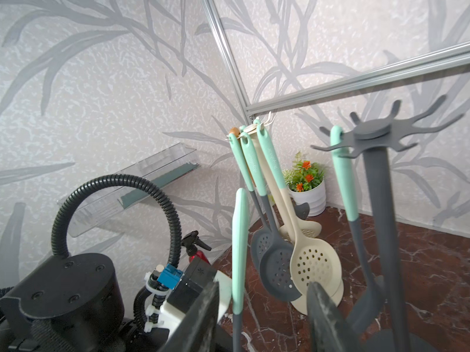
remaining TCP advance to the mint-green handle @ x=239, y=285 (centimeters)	5.1
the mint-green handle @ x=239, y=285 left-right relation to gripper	left
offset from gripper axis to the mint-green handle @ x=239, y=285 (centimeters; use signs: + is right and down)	[-2.0, 6.5]
